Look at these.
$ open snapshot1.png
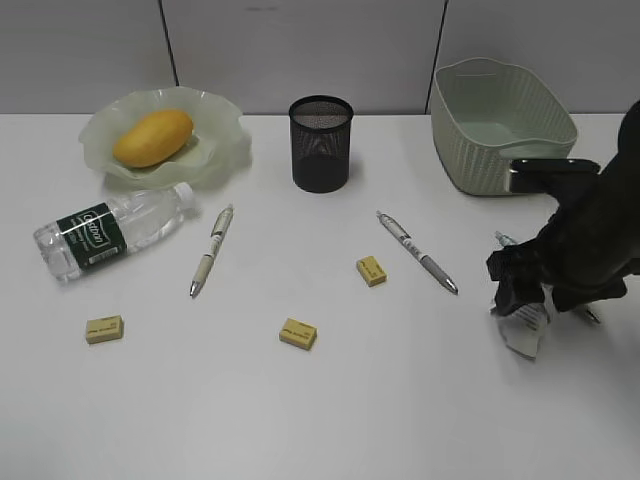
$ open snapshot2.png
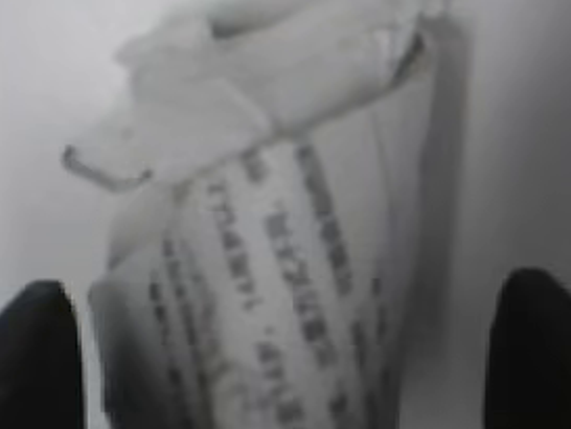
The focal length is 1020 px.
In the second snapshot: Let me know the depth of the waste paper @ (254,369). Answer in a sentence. Its depth is about 0.09 m.
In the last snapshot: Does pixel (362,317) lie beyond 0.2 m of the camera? no
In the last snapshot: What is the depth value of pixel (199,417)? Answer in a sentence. Pixel (199,417) sits about 0.10 m away.
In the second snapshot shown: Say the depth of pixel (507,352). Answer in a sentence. I'd say 0.11 m.
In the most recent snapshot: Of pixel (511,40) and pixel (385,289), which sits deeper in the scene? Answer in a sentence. Pixel (511,40) is the farther one.
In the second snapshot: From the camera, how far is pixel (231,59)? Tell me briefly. 0.10 m.
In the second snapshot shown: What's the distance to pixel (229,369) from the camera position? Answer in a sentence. I'd estimate 0.09 m.
